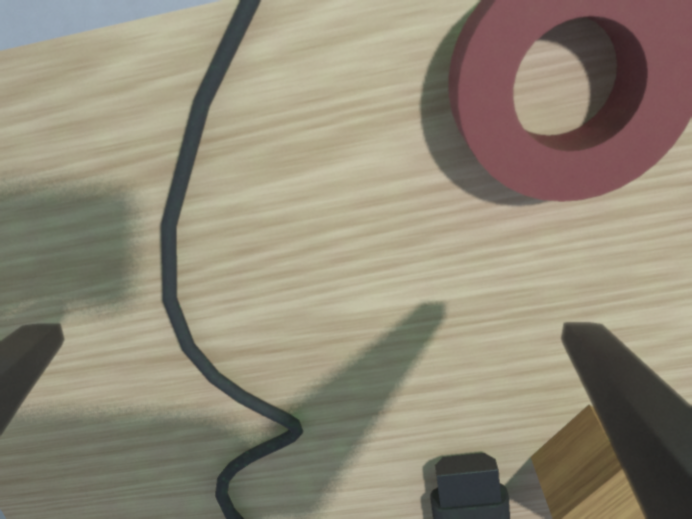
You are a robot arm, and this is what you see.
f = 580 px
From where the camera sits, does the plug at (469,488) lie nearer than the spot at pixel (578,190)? no
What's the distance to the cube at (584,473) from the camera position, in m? Maybe 0.188 m.
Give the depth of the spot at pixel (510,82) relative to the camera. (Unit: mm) The spot at pixel (510,82) sits about 141 mm away.
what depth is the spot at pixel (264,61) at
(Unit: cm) The depth is 15.9 cm.
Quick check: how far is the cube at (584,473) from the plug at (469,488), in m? Around 0.041 m, point to point.
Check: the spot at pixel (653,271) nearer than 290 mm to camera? yes
